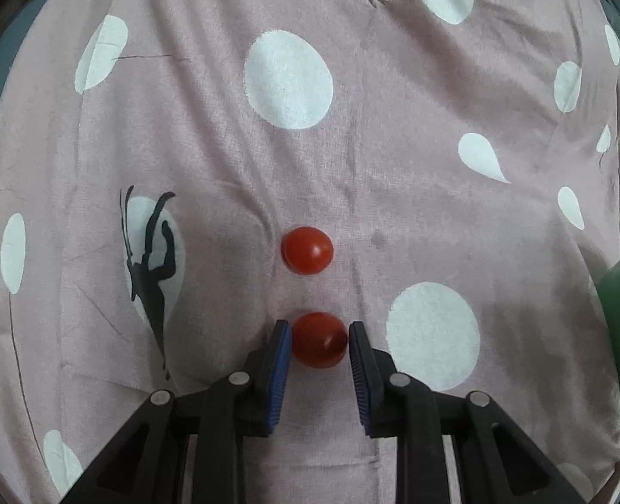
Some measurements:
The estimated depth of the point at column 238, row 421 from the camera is 6.4 centimeters.
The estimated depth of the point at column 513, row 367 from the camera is 12.9 centimeters.
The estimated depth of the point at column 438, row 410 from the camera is 6.5 centimeters.
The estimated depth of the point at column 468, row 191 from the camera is 17.5 centimeters.
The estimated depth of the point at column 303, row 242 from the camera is 15.0 centimeters.
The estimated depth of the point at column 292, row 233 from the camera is 15.4 centimeters.
